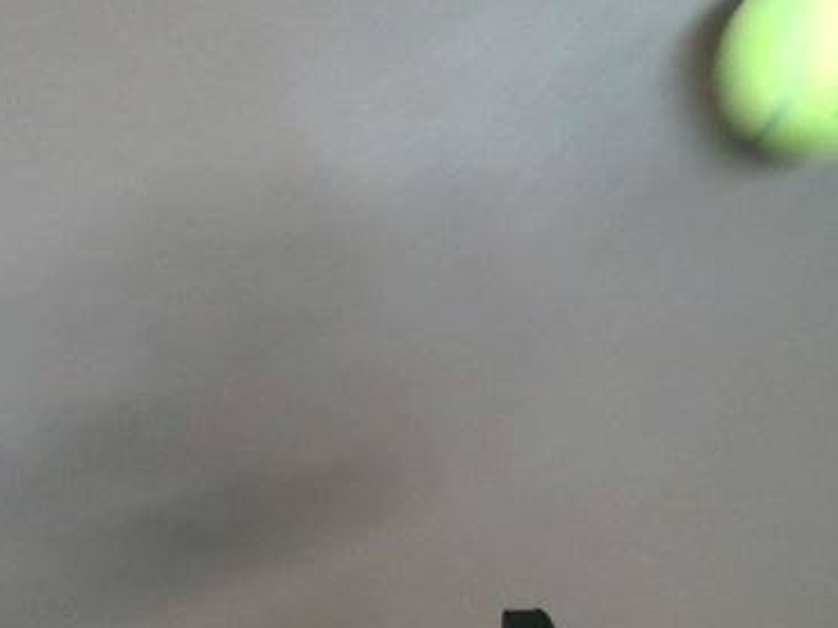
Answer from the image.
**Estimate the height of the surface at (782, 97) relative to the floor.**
About 4.5 cm

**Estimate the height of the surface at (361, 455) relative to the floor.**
About 0.0 cm

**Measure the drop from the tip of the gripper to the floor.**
About 18.9 cm

